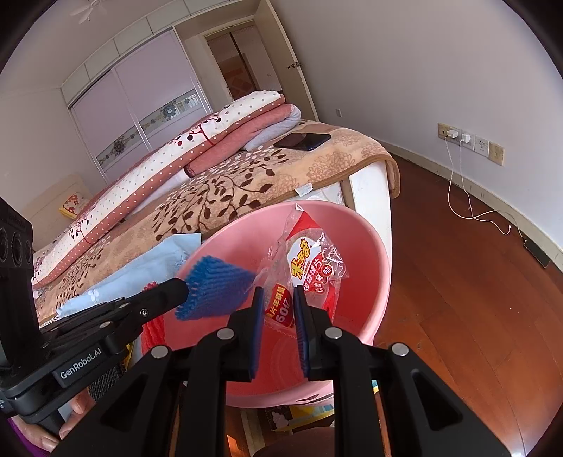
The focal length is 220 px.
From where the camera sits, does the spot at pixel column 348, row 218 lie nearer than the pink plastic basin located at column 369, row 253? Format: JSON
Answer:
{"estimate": false}
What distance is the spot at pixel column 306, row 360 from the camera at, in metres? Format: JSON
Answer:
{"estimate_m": 0.070}
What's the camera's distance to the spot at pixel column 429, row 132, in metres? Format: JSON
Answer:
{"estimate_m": 0.904}
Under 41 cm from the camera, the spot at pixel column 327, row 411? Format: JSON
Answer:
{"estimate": true}
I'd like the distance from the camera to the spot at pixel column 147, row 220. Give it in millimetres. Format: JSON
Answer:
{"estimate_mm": 499}
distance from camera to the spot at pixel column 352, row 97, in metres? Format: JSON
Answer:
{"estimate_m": 1.456}
